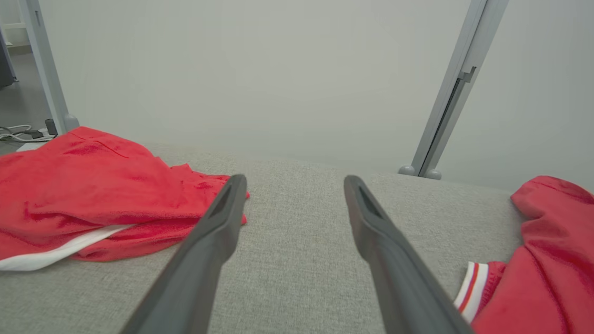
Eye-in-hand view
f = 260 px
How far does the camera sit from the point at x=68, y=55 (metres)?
0.636m
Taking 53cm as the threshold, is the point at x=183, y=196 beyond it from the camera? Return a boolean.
false
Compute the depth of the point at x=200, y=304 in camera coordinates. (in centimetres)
6.3cm
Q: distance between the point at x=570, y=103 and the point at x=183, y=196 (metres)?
0.794m
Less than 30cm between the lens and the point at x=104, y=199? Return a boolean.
true
